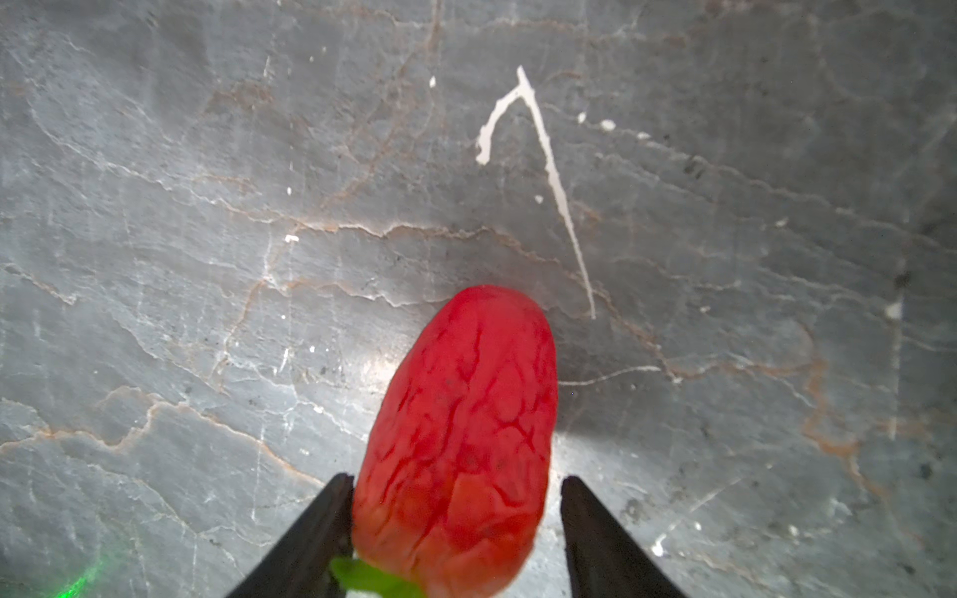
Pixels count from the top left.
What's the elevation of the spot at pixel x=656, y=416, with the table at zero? about 0.0 inches
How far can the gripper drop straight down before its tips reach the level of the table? about 0.9 inches
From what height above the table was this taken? about 4.0 inches
